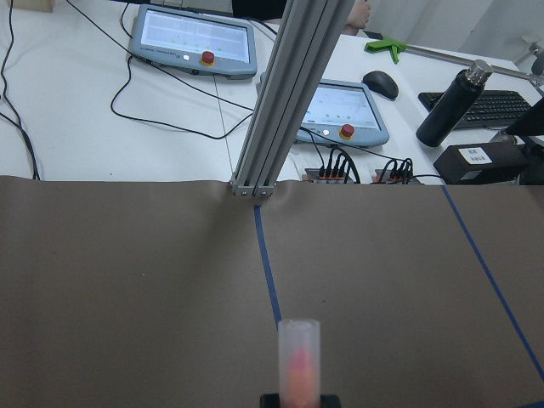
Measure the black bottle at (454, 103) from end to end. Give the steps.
Actual span: about 22.9 cm
Opposite edges: (425, 144), (484, 63)
Span in pixels = sqrt((484 - 425)^2 + (144 - 63)^2) = 100 px
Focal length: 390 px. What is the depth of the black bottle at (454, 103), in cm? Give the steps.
Depth = focal length * actual span / span in pixels = 390 * 22.9 / 100 = 89.3 cm
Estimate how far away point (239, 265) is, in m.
0.562
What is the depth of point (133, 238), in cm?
54.2
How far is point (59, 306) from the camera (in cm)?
46.6
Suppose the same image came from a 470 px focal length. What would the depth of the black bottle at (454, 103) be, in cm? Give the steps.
Depth = focal length * actual span / span in pixels = 470 * 22.9 / 100 = 107.6 cm
